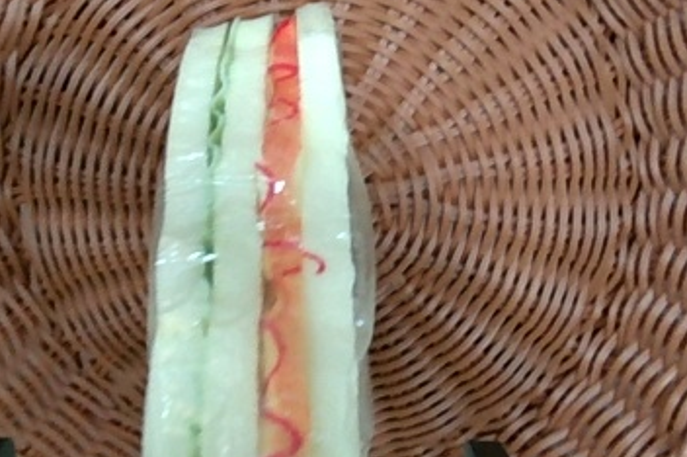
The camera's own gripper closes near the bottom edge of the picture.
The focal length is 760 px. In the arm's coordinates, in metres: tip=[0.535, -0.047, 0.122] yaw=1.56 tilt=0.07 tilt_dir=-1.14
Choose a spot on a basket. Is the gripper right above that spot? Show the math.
Basket: at (584, 67)
Where the gripper would land: (245, 451)
Error right in the picture ≈ 0.099 m
Error up in the picture ≈ 0.080 m
Picture right, in the arm's axes = (cos(yaw), sin(yaw)) = (cos(1.56), sin(1.56)) = (0.011, 1.000)
Picture up, in the arm's axes = (-sin(yaw), cos(yaw)) = (-1.000, 0.011)
Move = error right · picture right + error up · picture up = 0.099 · (0.011, 1.000) + 0.080 · (-1.000, 0.011) = (-0.079, 0.100) m
Target = tip + move = (0.535, -0.047) + (-0.079, 0.100) = (0.456, 0.053) m
Length of the move = √((-0.079)² + 0.100²) = 0.127 m
Lined up (within 0.02 m)? 0.127 ≥ 0.02, so no
